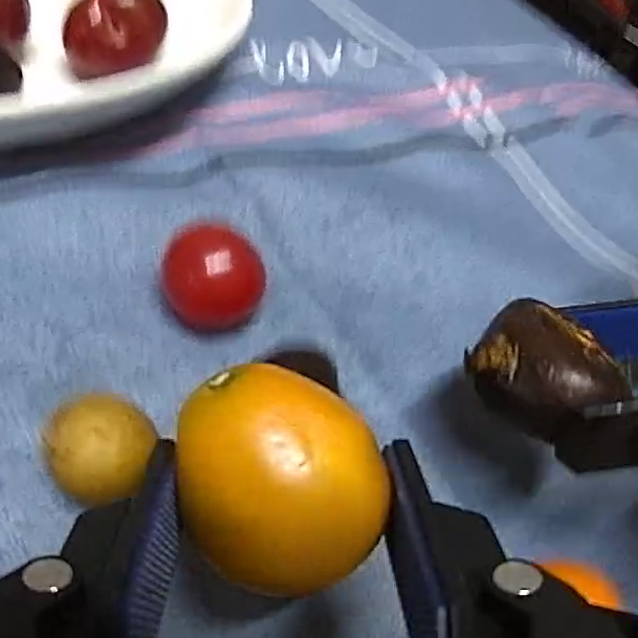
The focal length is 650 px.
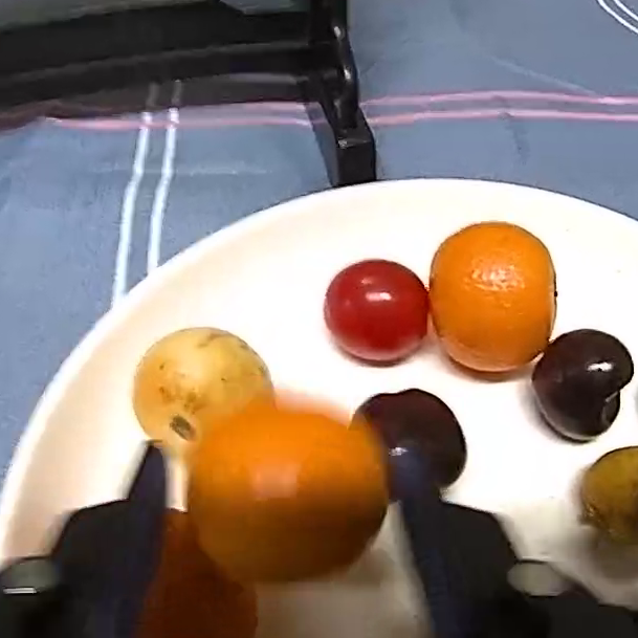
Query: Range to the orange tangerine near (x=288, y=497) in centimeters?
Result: 9.9
